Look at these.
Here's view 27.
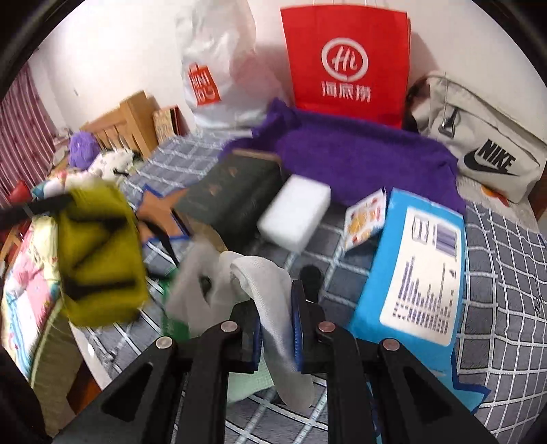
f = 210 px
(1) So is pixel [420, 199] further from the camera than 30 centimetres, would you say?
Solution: no
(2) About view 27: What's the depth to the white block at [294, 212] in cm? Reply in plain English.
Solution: Maybe 21.7 centimetres.
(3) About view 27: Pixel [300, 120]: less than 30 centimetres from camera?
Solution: no
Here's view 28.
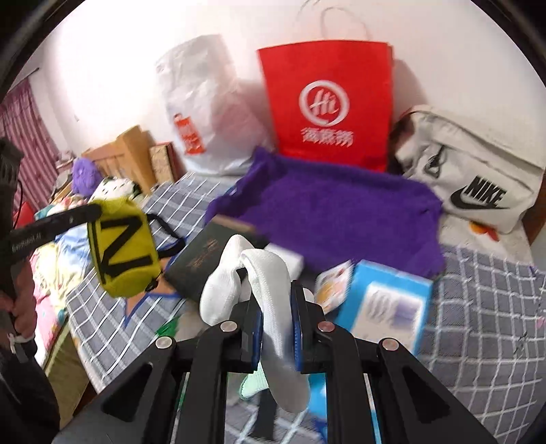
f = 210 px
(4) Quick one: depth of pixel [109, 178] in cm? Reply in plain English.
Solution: It's about 118.7 centimetres away.
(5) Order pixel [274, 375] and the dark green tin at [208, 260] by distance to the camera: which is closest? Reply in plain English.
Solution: Pixel [274, 375], I think.
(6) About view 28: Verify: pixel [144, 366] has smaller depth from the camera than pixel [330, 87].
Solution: yes
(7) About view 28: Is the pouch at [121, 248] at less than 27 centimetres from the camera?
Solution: yes
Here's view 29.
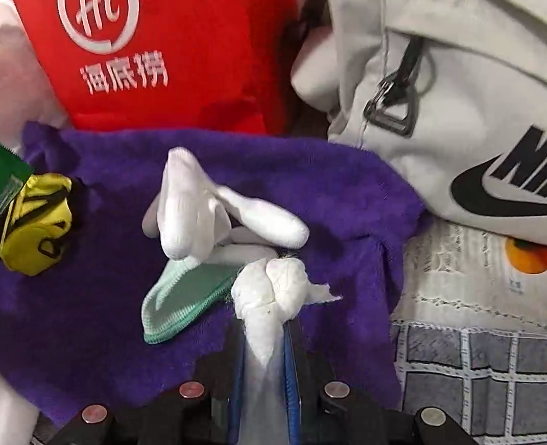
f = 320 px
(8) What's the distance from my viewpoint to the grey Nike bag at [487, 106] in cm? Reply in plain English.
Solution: 13.8 centimetres from the camera.
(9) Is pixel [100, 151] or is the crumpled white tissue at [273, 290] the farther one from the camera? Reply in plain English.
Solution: Pixel [100, 151] sits farther back.
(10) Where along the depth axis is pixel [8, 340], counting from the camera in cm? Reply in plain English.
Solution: Maybe 14.7 centimetres.
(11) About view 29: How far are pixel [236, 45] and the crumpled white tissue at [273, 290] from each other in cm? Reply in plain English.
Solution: About 15.4 centimetres, straight-line.
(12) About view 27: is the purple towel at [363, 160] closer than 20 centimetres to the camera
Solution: no
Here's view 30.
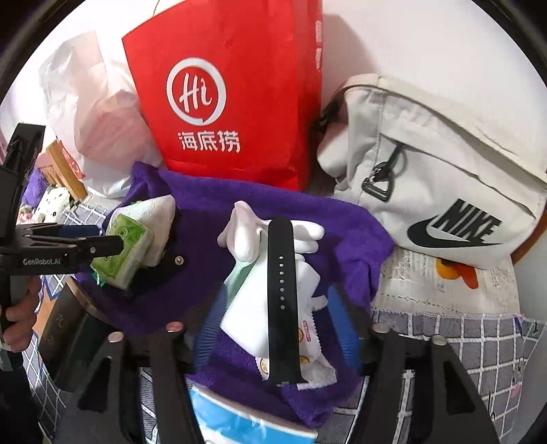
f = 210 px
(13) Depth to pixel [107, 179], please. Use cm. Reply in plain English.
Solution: 26.5 centimetres, roughly.
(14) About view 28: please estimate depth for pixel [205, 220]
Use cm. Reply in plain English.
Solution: About 33.2 centimetres from the camera.
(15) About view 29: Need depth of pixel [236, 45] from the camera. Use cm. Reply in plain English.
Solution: I'd estimate 17.9 centimetres.
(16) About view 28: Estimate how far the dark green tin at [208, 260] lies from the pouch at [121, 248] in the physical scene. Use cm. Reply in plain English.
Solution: roughly 10.5 centimetres
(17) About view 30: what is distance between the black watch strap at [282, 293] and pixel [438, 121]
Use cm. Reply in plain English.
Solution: Roughly 20.4 centimetres.
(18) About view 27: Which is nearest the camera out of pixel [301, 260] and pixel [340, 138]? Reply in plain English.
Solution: That's pixel [301, 260].
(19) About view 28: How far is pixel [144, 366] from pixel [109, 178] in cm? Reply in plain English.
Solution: That's roughly 174.3 centimetres.
